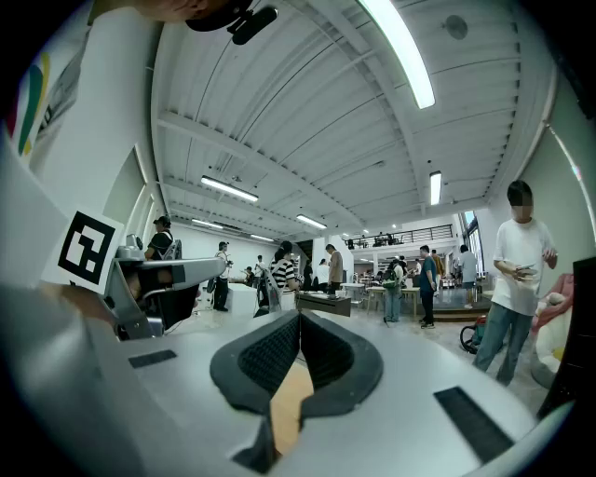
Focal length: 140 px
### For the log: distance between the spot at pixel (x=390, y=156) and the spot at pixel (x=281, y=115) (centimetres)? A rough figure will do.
Around 172 cm.

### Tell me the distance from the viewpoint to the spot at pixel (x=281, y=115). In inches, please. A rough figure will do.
53 in or so.

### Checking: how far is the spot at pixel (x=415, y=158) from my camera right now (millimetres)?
Estimated at 1578 mm.

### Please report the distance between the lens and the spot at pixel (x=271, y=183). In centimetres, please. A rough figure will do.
About 278 cm.

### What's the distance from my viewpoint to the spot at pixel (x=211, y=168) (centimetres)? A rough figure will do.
Roughly 230 cm from the viewpoint.

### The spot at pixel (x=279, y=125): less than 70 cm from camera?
No

